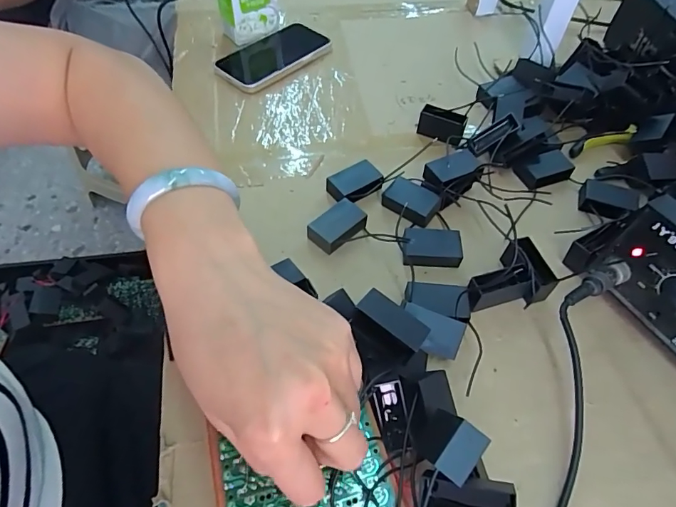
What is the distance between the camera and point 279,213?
41.0 centimetres

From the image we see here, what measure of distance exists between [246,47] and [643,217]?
48.0cm

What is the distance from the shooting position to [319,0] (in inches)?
25.31

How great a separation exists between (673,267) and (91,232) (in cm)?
142.4

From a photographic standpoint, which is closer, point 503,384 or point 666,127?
point 503,384

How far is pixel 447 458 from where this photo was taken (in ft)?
0.711

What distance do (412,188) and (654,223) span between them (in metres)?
0.187

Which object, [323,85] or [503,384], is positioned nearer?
[503,384]

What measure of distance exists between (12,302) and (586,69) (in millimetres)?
942

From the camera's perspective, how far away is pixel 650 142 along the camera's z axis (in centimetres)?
42.6

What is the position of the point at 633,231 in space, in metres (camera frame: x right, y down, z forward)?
(0.219, -0.017, 0.317)

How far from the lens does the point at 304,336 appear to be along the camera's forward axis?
19.4 cm

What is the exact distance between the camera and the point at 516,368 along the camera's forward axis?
324 millimetres

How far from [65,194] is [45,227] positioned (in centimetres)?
14.3

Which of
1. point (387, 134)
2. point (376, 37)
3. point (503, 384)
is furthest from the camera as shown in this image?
point (376, 37)

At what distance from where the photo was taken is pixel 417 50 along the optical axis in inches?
22.16

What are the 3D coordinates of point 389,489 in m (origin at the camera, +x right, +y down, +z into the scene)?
(0.029, 0.133, 0.243)

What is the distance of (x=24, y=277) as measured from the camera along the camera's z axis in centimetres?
83.7

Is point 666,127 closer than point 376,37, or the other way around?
point 666,127

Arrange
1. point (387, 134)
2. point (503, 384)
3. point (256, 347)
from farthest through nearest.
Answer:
point (387, 134) > point (503, 384) > point (256, 347)

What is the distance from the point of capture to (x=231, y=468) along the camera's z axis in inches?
9.67

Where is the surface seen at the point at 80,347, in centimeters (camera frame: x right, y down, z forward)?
(-44.8, 16.3, 76.1)

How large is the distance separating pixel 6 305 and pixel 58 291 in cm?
8.0
